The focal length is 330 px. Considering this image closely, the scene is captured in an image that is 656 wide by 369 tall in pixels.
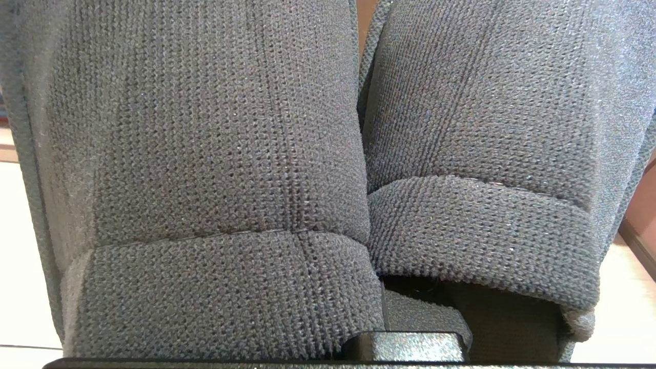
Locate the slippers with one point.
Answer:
(215, 154)

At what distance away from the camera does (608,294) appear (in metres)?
0.85

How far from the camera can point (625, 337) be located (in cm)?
77.6

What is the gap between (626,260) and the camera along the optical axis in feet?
3.09
